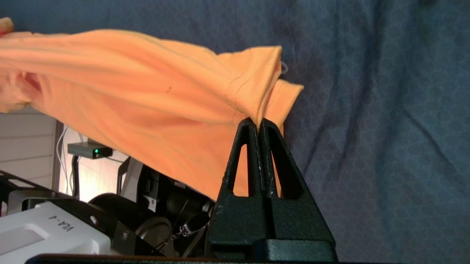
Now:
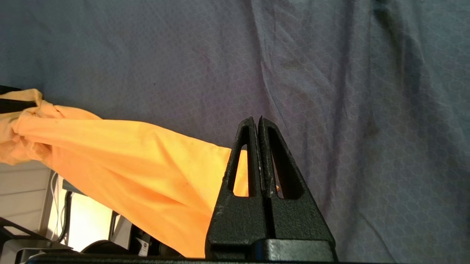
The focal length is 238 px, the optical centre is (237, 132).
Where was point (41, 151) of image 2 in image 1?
[28, 89]
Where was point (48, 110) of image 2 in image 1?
[30, 37]
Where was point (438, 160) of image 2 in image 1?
out of view
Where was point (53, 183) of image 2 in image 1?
[59, 148]
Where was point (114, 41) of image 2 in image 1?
out of view
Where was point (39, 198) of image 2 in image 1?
[47, 164]
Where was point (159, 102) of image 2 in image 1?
[155, 10]
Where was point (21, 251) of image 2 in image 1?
[26, 200]
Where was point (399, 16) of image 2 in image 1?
out of view
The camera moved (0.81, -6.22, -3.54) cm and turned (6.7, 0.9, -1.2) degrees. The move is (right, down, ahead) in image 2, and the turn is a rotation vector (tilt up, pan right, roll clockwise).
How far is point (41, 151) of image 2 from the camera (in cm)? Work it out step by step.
Same point in image 1: (28, 89)
Lens distortion: small
Corrected for the turn = (28, 89) rotated by (-6.7, -0.9, 1.2) degrees = (25, 112)
Shift in y = 112 - 151 = -39 px
Pixels from centre = 112 - 132 = -20 px
Depth = (focal length * move down - pixels from centre * move ahead) / shift = (238 * (-6.22) - (-20) * (-3.54)) / (-39) = (-1480.36 - 70.8) / (-39) = -1551.16 / (-39) = 39.8 cm
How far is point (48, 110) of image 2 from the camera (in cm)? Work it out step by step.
Same point in image 1: (30, 37)
Lens distortion: small
Corrected for the turn = (30, 37) rotated by (-6.7, -0.9, 1.2) degrees = (33, 63)
Shift in y = 63 - 110 = -47 px
Pixels from centre = 63 - 132 = -69 px
Depth = (focal length * move down - pixels from centre * move ahead) / shift = (238 * (-6.22) - (-69) * (-3.54)) / (-47) = (-1480.36 - 244.26) / (-47) = -1724.62 / (-47) = 36.7 cm
